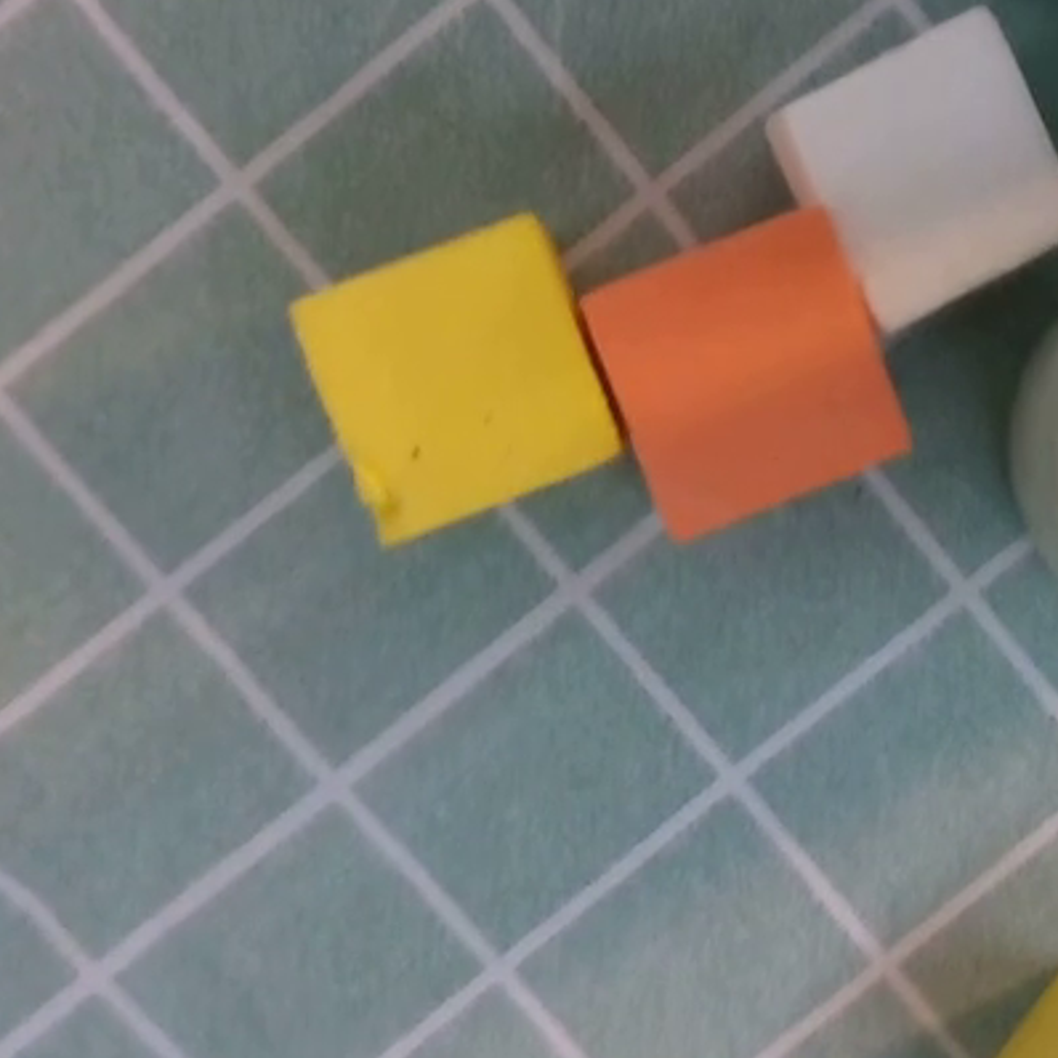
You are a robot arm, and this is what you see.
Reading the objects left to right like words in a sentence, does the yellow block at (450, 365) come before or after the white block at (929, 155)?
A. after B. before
B. before
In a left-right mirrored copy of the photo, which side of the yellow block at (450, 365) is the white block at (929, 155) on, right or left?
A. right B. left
B. left
